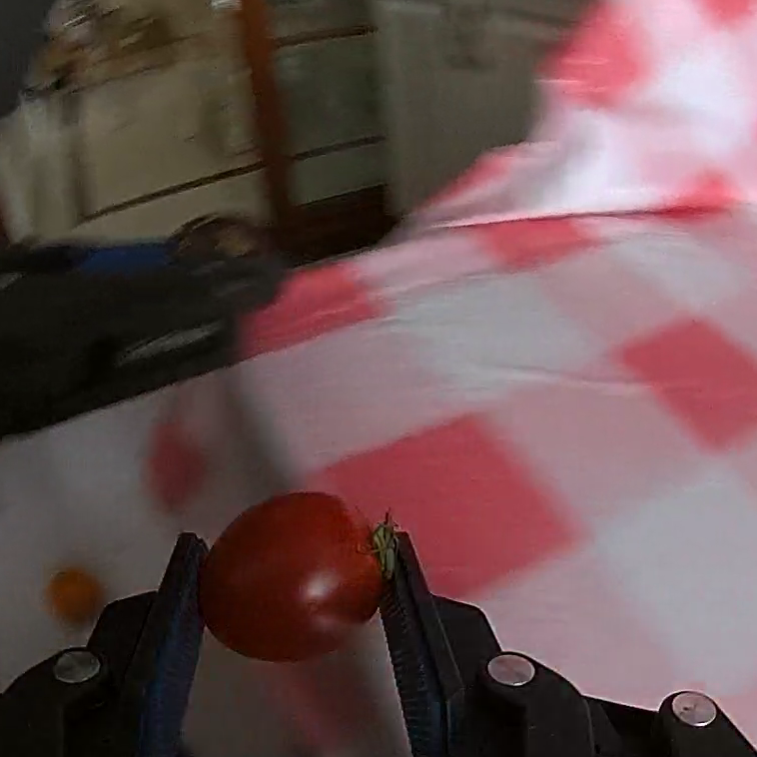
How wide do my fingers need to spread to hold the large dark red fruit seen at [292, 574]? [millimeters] 34
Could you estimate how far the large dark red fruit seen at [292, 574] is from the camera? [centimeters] 10.1
